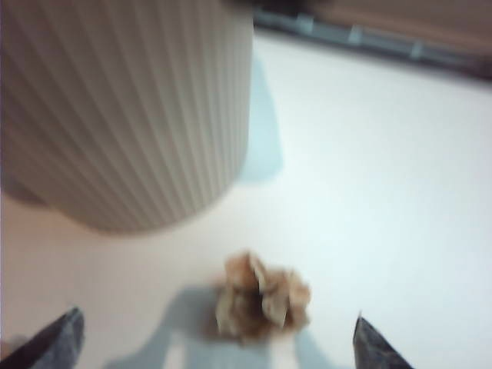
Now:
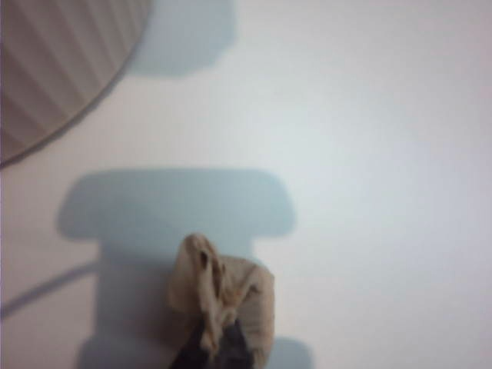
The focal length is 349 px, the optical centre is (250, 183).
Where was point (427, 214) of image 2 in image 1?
[377, 246]
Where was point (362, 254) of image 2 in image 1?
[345, 263]
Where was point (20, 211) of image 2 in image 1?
[191, 241]
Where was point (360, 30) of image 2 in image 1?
[343, 160]
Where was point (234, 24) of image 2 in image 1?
[282, 159]
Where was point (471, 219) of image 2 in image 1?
[400, 248]
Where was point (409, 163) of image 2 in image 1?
[368, 222]
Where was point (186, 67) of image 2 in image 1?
[261, 178]
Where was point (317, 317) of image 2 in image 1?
[324, 290]
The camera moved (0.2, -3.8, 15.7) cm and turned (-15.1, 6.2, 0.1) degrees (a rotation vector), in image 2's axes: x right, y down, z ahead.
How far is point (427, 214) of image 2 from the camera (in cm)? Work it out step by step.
Same point in image 1: (377, 246)
Lens distortion: small
Without the rotation = (377, 246) rotated by (15.1, -6.2, -0.1) degrees = (334, 152)
Disparity in x = 334 - 427 = -93 px
Pixels from centre = 334 - 250 = 84 px
Depth = (focal length * move right - pixels from centre * move ahead) / disparity = (349 * 0.2 - 84 * 15.7) / (-93) = (69.8 - 1318.8) / (-93) = -1249 / (-93) = 13.4 cm
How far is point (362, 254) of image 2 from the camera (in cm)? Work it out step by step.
Same point in image 1: (345, 263)
Lens distortion: small
Without the rotation = (345, 263) rotated by (15.1, -6.2, -0.1) degrees = (304, 169)
Disparity in y = 169 - 254 = -85 px
Pixels from centre = 169 - 183 = -14 px
Depth = (focal length * move down - pixels from centre * move ahead) / disparity = (349 * (-3.8) - (-14) * 15.7) / (-85) = (-1326.2 - (-219.8)) / (-85) = -1106.4 / (-85) = 13.0 cm
